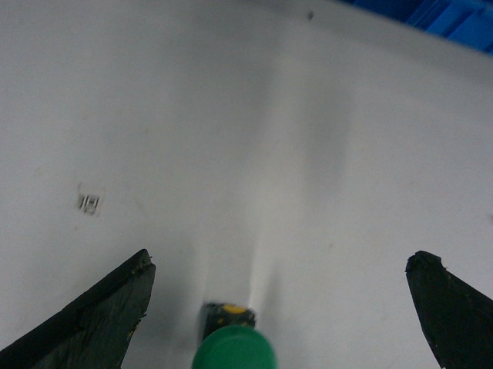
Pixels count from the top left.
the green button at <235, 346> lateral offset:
0.6 inches left
